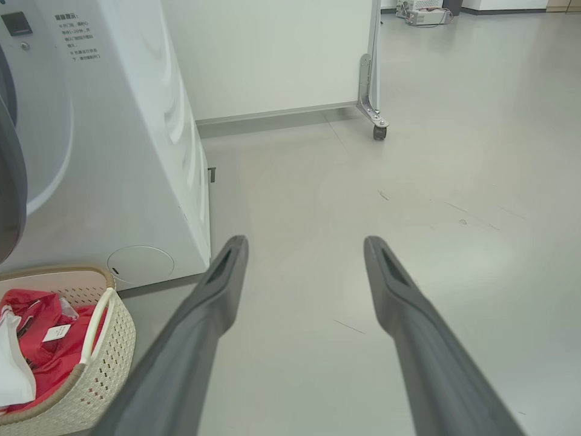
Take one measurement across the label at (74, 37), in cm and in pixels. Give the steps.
Real size ≈ 3.3 cm
Endpoints: (63, 41), (92, 31)
Apparent size = √((92 - 63)² + (41 - 31)²) = 31 px
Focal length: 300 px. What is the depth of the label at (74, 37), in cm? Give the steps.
Distance from the camera = focal length · real size / apparent size = 300 · 3.3 / 31 = 31.9 cm
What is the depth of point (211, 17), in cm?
82.8
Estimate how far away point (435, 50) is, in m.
1.867
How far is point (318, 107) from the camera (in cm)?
106.0
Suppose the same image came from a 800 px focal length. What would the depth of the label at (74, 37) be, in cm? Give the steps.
Distance from the camera = focal length · real size / apparent size = 800 · 3.3 / 31 = 85.2 cm
